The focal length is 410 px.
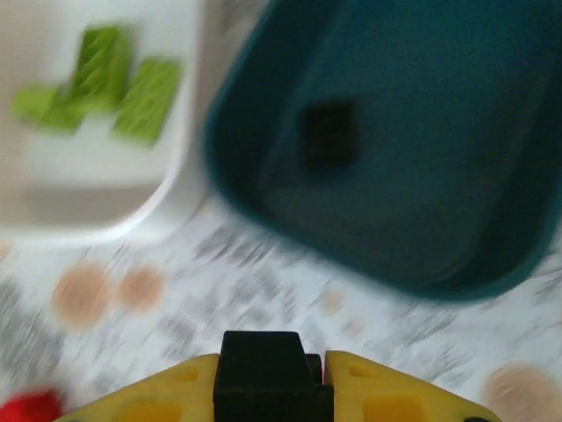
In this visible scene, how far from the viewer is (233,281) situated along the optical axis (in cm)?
24.4

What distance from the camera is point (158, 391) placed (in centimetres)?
7.1

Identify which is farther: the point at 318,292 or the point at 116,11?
the point at 116,11

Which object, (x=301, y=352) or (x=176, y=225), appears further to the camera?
(x=176, y=225)

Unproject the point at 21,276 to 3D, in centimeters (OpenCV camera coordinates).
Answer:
(-17.8, 4.5, 26.7)

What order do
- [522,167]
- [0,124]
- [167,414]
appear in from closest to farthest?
[167,414]
[522,167]
[0,124]

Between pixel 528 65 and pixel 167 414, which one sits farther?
pixel 528 65

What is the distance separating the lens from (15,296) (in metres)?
0.264

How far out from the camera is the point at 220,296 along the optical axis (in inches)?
9.54

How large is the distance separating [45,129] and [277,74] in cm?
17.7

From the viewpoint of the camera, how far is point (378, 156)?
0.816 ft

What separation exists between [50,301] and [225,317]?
121 millimetres

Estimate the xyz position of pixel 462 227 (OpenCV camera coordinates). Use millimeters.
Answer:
(102, 9, 229)

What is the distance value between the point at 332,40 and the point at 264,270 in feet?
0.519

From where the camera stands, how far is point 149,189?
0.268 meters

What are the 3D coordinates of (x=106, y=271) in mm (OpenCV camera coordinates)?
(-114, 39, 259)

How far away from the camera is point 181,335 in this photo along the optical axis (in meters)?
0.239

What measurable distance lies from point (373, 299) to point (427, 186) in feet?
0.239

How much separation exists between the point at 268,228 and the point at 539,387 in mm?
160

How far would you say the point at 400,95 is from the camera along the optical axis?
0.848 feet

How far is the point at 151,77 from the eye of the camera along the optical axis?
0.279 m

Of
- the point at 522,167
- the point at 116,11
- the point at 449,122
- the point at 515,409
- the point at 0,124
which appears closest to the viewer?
the point at 515,409

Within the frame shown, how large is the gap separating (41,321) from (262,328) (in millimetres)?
148
